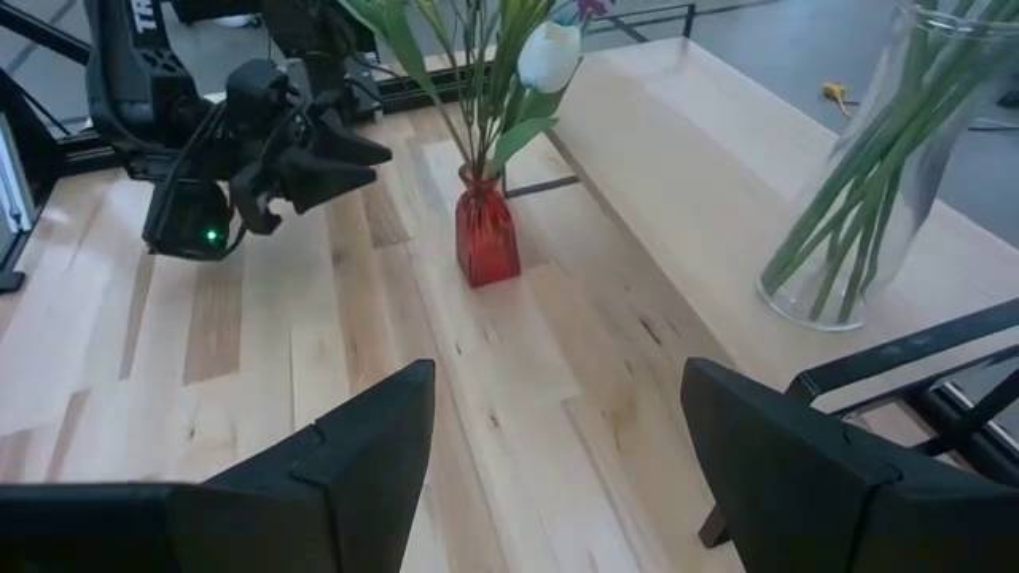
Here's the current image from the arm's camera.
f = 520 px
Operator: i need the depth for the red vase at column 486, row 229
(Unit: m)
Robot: 0.466 meters
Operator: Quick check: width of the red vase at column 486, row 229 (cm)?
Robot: 5.1 centimeters
